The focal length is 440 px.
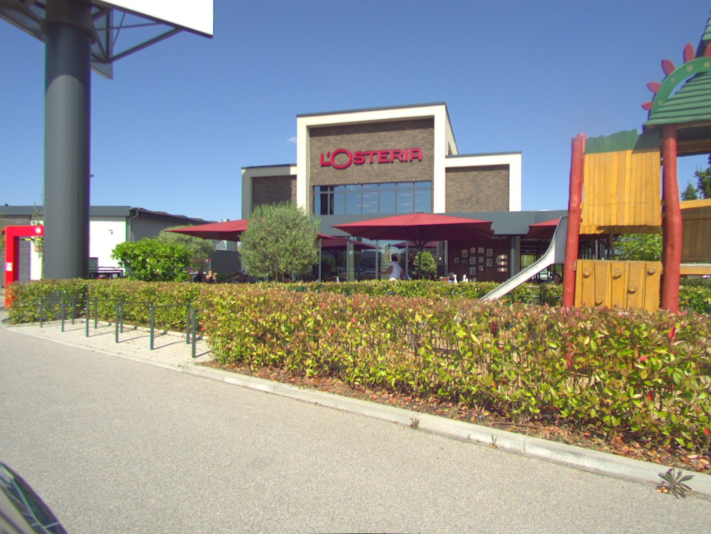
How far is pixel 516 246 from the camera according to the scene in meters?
21.0

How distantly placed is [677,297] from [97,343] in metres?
10.00

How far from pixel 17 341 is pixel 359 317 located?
8.81 metres

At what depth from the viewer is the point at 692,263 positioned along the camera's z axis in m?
5.50

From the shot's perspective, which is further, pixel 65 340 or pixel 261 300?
pixel 65 340

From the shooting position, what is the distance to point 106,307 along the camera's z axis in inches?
494

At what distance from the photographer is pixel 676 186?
5.47 meters

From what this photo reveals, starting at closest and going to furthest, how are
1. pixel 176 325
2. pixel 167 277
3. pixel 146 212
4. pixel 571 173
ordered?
pixel 571 173 → pixel 176 325 → pixel 167 277 → pixel 146 212

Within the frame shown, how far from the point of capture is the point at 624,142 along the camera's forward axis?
585 centimetres

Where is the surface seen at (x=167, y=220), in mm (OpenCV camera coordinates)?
(-14384, -3513, 34428)

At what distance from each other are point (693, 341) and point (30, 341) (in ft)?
37.6

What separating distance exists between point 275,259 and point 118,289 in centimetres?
544

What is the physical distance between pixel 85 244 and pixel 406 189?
14457 mm

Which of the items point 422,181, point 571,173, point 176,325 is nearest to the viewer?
point 571,173

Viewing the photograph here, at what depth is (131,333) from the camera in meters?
10.7

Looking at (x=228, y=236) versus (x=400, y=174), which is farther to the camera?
(x=400, y=174)

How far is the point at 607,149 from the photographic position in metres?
6.02

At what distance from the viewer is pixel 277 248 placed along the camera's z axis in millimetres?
8995

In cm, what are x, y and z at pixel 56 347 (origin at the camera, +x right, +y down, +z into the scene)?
(-590, 154, 892)

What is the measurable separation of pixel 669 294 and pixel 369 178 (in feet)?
61.0

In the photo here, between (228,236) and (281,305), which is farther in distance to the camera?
(228,236)

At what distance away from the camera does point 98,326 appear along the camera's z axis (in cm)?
1195

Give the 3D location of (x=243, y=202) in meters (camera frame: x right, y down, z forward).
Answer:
(-6.28, -3.51, 25.16)
